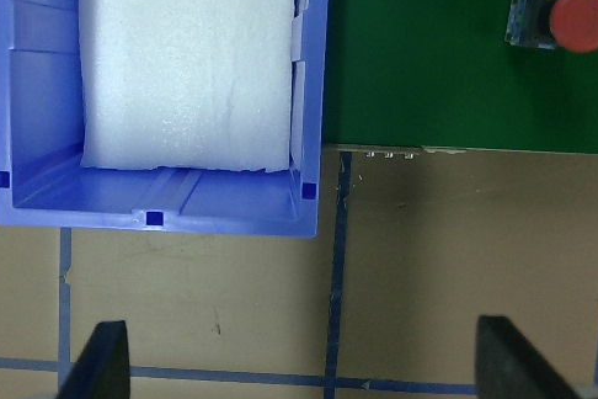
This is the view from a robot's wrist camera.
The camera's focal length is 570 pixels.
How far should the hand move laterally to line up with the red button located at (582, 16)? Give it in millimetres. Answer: 170 mm to the right
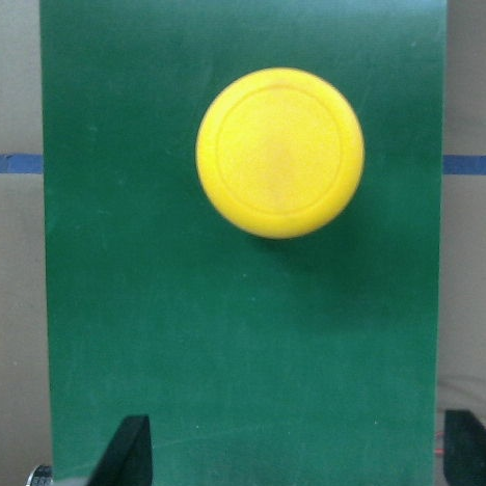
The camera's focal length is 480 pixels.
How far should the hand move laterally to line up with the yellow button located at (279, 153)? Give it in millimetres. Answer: 6 mm to the left
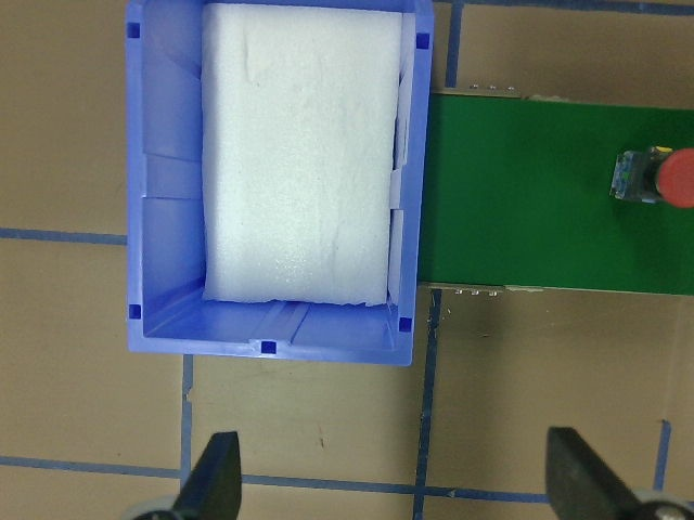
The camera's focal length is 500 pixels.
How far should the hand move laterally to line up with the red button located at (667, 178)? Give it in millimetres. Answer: 190 mm to the right
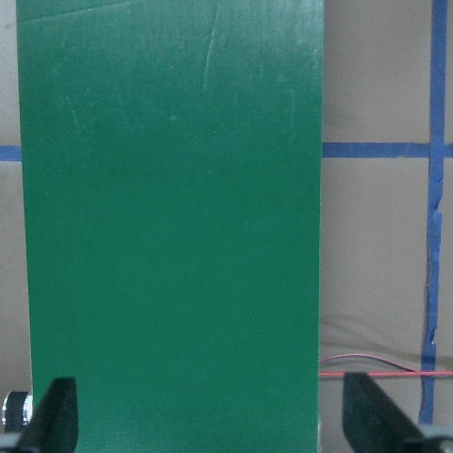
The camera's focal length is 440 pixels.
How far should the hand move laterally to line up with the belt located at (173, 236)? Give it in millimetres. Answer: 13 mm to the left
